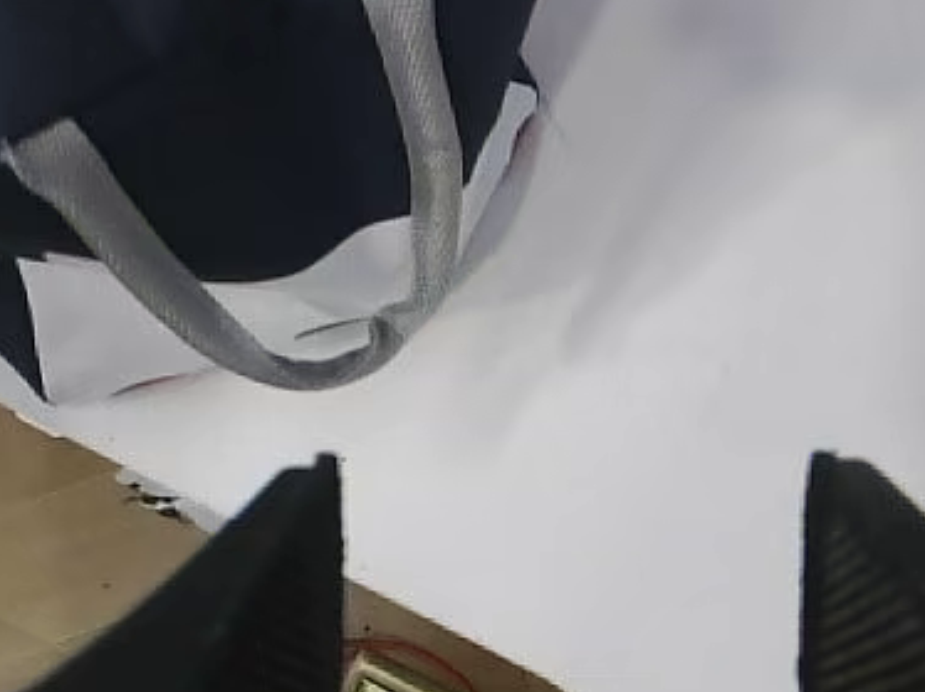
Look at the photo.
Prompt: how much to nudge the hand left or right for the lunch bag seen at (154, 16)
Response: About 10.2 centimetres left, I think.

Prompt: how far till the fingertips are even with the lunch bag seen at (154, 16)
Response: The lunch bag seen at (154, 16) is 21.9 centimetres ahead.

